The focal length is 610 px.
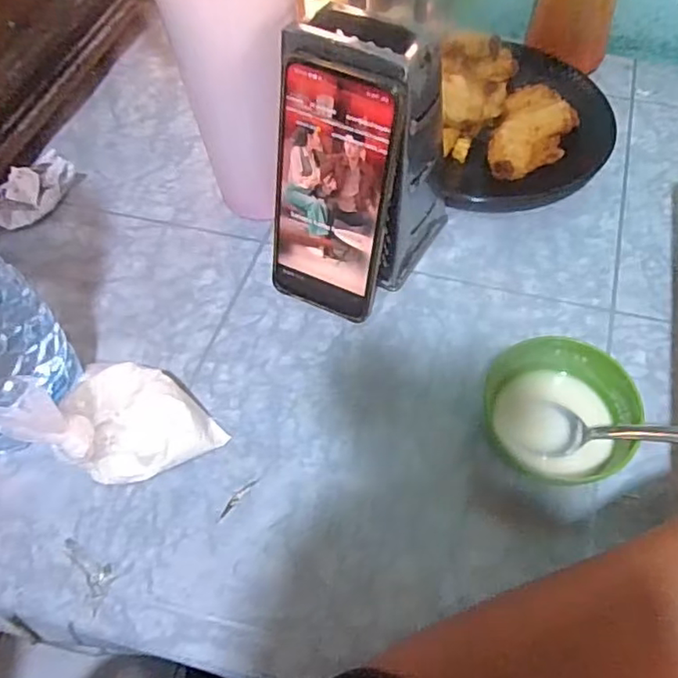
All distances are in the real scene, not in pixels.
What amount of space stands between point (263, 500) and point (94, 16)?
45.6cm

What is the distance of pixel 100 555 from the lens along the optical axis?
14.24 inches

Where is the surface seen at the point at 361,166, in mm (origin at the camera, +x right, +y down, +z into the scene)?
(16, -104, 369)

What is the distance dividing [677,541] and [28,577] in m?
0.340

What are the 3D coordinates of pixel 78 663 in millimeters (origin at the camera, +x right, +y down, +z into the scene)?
(-417, 530, 1034)

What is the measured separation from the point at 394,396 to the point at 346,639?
14.9 cm

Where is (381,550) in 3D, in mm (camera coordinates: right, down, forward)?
(26, 124, 353)

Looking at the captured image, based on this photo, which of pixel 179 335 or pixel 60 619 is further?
pixel 179 335

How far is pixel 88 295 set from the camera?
46.5 cm

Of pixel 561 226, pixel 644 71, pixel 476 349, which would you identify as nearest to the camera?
pixel 476 349

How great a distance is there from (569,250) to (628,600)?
0.948 ft

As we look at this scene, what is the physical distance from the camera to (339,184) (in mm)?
384

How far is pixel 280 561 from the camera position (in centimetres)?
35.3

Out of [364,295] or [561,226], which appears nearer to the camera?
[364,295]

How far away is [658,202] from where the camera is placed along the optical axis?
0.483 meters

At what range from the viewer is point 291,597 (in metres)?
0.343

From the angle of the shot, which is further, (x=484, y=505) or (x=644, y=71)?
(x=644, y=71)

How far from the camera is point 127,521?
37.1 cm

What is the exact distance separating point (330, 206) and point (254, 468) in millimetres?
172

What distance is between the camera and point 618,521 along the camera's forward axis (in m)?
0.345

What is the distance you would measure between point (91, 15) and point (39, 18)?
0.240ft

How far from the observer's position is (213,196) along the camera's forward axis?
51.3cm

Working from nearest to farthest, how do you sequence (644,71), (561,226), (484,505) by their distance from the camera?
(484,505) → (561,226) → (644,71)
